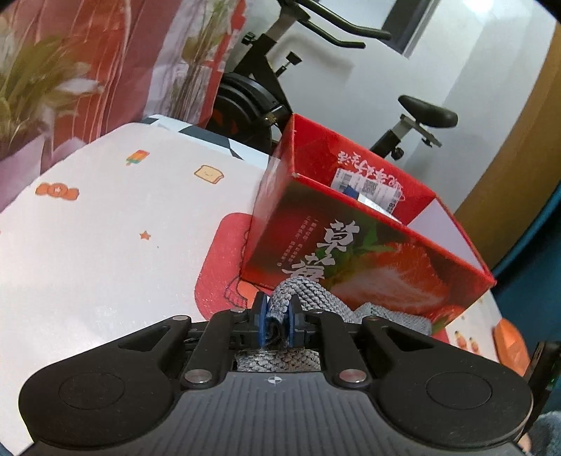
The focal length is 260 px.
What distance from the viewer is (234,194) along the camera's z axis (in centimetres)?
37.6

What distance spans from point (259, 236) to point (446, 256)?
0.623 ft

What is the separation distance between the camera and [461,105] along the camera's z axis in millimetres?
828

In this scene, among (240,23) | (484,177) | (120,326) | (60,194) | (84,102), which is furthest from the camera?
(484,177)

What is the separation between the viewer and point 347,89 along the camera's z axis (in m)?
1.030

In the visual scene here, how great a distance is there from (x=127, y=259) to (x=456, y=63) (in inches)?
57.76

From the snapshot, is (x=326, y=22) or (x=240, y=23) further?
(x=326, y=22)

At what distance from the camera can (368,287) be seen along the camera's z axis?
0.851ft

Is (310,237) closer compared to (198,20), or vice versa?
(310,237)

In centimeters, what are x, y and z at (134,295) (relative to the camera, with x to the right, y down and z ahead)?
(-12.3, 5.1, 20.2)

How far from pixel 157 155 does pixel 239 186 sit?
5.63 inches

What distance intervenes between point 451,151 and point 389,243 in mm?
951

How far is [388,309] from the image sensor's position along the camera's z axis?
28.2 cm

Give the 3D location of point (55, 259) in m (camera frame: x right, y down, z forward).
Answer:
(-0.206, 0.021, 0.180)

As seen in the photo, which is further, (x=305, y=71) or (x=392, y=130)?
(x=305, y=71)

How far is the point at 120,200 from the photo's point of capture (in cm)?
27.1

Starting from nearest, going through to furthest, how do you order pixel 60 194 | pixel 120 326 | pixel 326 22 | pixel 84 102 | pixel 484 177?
pixel 120 326, pixel 60 194, pixel 84 102, pixel 484 177, pixel 326 22

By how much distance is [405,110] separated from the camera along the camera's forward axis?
103.7 centimetres

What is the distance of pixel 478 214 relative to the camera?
65.7 centimetres

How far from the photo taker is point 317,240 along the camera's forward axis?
0.227 m

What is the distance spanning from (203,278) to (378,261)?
0.560 ft

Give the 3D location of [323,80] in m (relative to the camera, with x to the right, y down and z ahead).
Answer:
(0.216, -0.704, 1.020)

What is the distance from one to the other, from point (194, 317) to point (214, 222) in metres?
0.134
